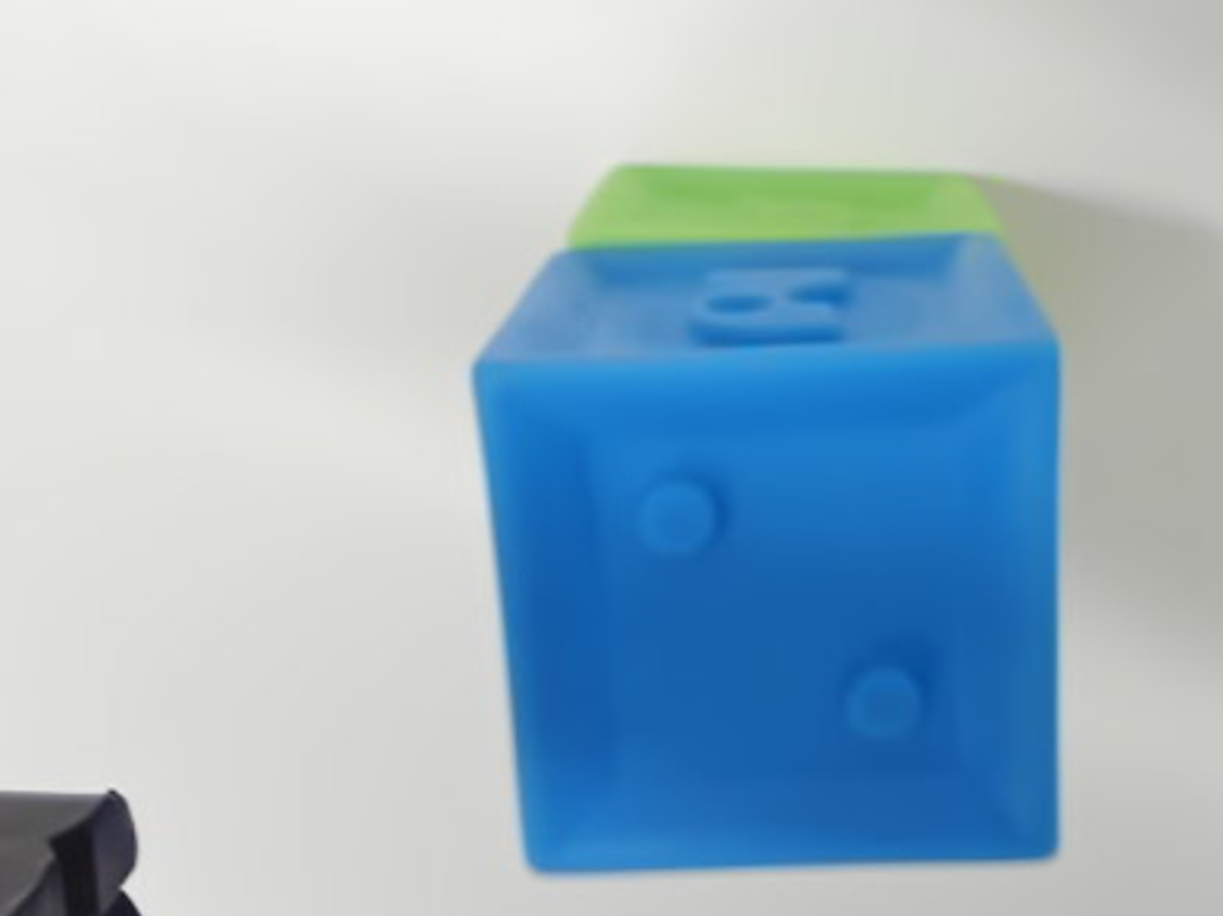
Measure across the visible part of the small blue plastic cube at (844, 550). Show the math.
Physical span ≈ 5.2 cm
Endpoints: (500, 560), (1056, 545)
Span in pixels = √((1056 − 500)² + (560 − 545)²) = 556 px
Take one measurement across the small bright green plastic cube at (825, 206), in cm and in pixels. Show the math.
Physical span ≈ 5.8 cm
Endpoints: (586, 206), (986, 206)
Span in pixels = 986 − 586 = 400 px
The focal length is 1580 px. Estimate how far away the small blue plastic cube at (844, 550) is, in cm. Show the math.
Distance = focal length × physical span / span in pixels = 1580 × 5.2 / 556 = 14.8 cm
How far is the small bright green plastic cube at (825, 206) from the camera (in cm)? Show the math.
Distance = focal length × physical span / span in pixels = 1580 × 5.8 / 400 = 22.9 cm
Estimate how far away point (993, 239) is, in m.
0.196
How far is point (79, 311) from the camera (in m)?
0.250
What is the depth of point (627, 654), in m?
0.151
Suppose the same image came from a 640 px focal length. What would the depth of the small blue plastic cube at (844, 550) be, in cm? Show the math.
Distance = focal length × physical span / span in pixels = 640 × 5.2 / 556 = 6.0 cm
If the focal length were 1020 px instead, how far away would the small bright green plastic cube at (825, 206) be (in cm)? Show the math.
Distance = focal length × physical span / span in pixels = 1020 × 5.8 / 400 = 14.8 cm
